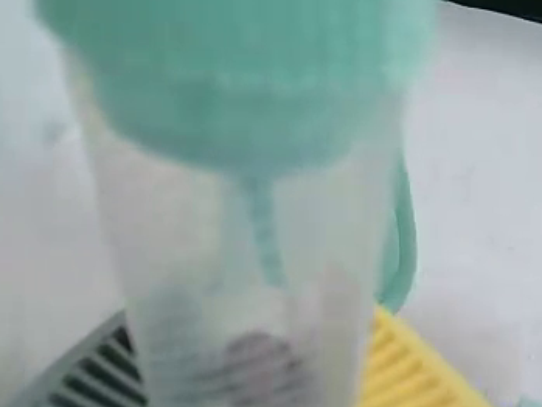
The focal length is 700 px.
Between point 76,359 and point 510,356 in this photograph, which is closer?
point 76,359

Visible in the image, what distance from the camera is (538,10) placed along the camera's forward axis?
591 millimetres

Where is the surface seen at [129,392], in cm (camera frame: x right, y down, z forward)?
(-2.6, 3.5, 13.4)

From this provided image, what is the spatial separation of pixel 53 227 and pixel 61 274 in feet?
0.081

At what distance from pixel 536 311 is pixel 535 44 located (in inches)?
8.49

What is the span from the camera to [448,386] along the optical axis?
134mm

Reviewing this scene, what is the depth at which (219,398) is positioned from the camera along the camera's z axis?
12.5cm

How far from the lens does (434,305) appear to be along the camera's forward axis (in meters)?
0.299

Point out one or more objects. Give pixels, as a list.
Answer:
- pouch [243,241]

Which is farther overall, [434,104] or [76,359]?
[434,104]

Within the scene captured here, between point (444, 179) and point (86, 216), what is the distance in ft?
0.573

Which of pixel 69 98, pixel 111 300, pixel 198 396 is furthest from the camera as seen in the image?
pixel 69 98

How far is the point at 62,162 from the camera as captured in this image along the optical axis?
12.82 inches

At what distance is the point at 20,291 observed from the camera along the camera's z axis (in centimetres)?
27.7

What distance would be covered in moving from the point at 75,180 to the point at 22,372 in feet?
0.312

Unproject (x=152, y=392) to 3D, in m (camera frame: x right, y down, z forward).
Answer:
(-0.022, 0.034, 0.132)

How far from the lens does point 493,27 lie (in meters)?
0.455

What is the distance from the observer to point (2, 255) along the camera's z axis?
287 mm
